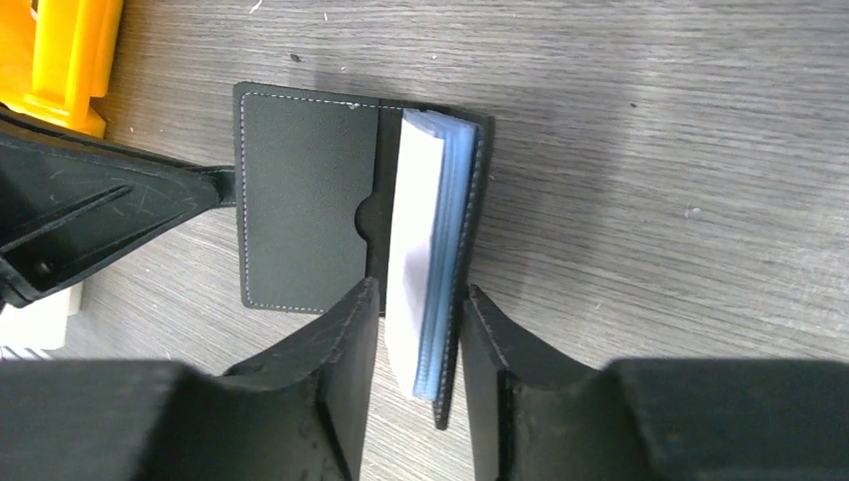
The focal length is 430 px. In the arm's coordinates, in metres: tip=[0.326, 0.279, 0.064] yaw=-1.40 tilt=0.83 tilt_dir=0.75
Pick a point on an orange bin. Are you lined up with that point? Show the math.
Orange bin: pixel (57, 32)
Spot straight below the gripper: (418, 290)
Gap right in the image ≈ -0.240 m
Gap up in the image ≈ 0.111 m
Image right, in the arm's axes = (cos(yaw), sin(yaw)) = (cos(-1.40), sin(-1.40)) = (0.170, -0.985)
Image up, in the arm's axes = (-sin(yaw), cos(yaw)) = (0.985, 0.170)
Move = gap right × image right + gap up × image up = -0.240 × (0.170, -0.985) + 0.111 × (0.985, 0.170) = (0.069, 0.255) m
Target = tip + move = (0.326, 0.279) + (0.069, 0.255) = (0.395, 0.534) m
Distance to move = √(0.069² + 0.255²) = 0.264 m
Lined up (within 0.02 m)? 0.264 ≥ 0.02, so no
